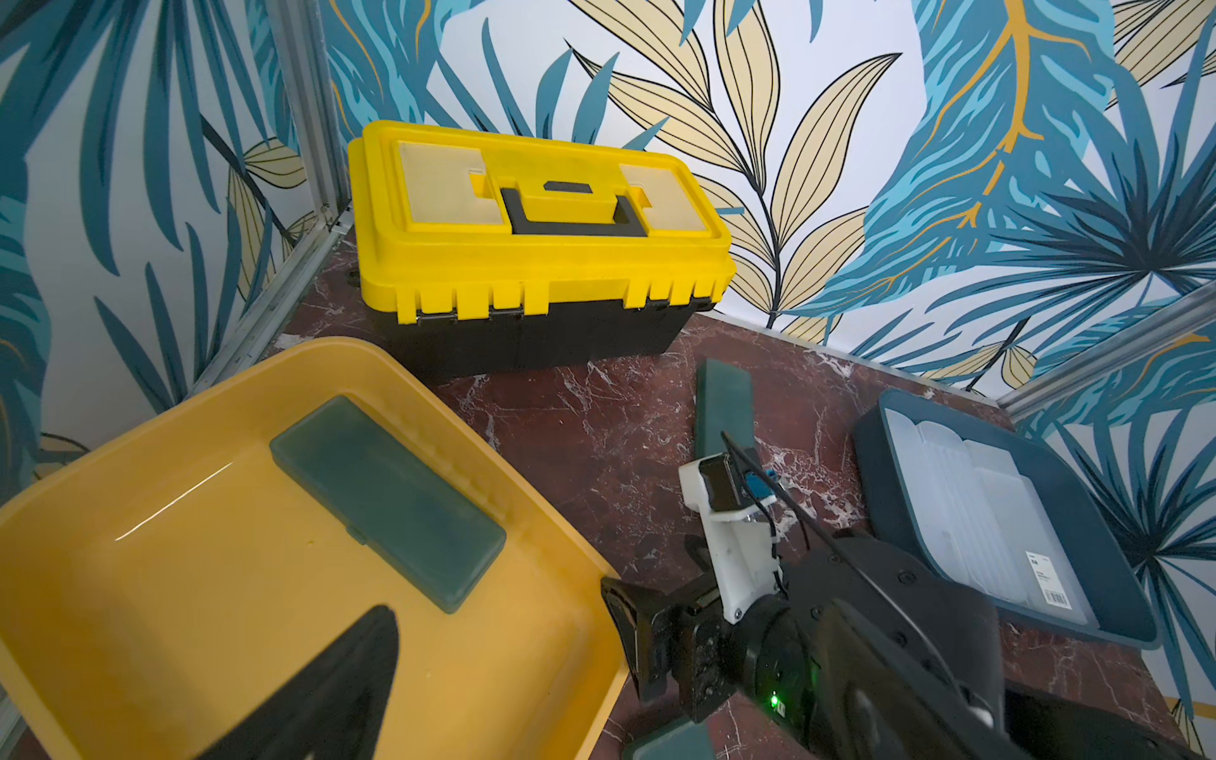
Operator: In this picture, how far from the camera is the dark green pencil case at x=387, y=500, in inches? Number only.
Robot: 13.6
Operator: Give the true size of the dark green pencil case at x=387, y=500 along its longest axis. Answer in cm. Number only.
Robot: 19.5
